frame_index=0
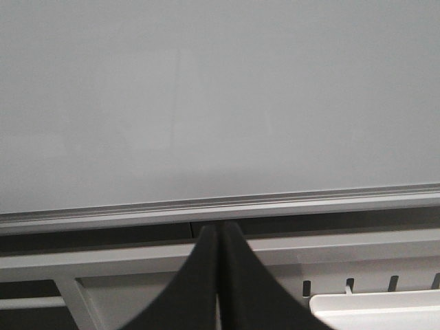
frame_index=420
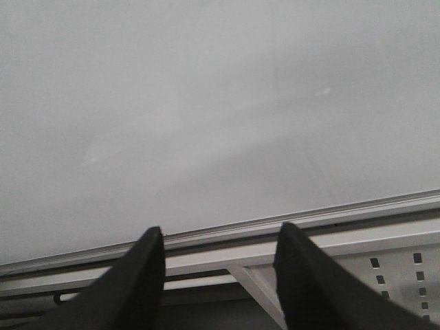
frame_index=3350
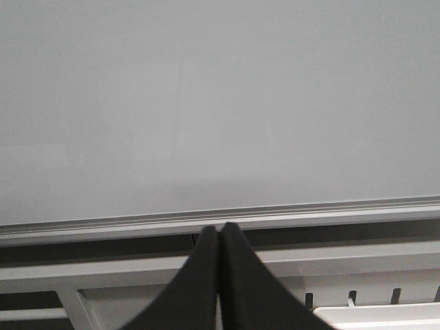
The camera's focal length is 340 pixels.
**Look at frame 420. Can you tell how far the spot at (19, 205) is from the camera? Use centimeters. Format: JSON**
{"result_cm": 33.0}

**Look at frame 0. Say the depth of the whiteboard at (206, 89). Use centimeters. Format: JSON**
{"result_cm": 22.7}

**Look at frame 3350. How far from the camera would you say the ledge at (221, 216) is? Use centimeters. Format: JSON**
{"result_cm": 27.0}

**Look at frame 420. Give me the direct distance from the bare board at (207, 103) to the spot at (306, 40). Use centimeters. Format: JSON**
{"result_cm": 7.3}

